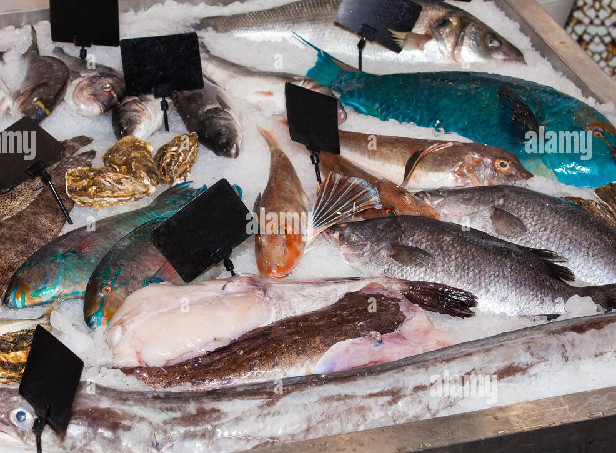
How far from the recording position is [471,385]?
1.83 m

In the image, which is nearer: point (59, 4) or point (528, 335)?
point (528, 335)

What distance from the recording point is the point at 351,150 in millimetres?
2684

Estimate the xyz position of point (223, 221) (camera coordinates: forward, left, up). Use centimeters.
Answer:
(213, 26, 2)

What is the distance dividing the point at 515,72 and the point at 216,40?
1.38m

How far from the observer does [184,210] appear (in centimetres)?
208

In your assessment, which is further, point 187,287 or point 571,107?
point 571,107

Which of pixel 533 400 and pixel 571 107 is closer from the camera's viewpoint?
pixel 533 400

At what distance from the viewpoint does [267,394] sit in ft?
5.82

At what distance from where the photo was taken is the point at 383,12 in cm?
318

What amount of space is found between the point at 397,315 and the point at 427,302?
5.6 inches

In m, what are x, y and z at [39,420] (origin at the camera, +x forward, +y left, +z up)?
(1.63, 0.64, -0.46)

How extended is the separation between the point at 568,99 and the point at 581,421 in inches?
57.8

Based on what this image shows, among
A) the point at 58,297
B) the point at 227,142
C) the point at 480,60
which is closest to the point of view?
the point at 58,297

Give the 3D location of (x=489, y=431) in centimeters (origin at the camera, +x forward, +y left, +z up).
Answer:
(168, -43, -49)

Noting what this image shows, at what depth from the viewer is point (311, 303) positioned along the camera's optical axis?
207cm

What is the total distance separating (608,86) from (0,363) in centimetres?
258

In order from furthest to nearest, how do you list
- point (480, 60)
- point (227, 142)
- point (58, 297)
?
point (480, 60) → point (227, 142) → point (58, 297)

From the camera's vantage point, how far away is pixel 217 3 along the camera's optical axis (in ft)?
11.9

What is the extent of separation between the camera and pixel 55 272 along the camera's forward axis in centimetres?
213

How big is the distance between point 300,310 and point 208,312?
0.27 meters

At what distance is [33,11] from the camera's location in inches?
132

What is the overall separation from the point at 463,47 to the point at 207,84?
118cm
